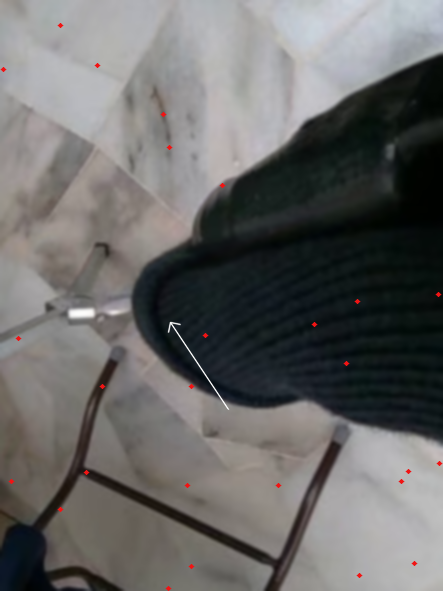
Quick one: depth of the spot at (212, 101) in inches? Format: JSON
{"value_in": 35.9}

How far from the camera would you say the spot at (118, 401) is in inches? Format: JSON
{"value_in": 45.1}

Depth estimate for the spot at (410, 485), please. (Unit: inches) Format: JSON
{"value_in": 34.8}

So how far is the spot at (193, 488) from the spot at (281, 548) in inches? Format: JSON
{"value_in": 7.5}

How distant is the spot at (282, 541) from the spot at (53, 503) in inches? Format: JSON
{"value_in": 15.4}

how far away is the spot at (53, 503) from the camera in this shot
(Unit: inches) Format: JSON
{"value_in": 40.0}

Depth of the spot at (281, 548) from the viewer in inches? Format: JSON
{"value_in": 40.1}

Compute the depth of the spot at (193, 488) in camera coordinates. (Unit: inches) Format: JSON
{"value_in": 43.1}

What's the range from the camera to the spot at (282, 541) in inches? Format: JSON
{"value_in": 39.9}

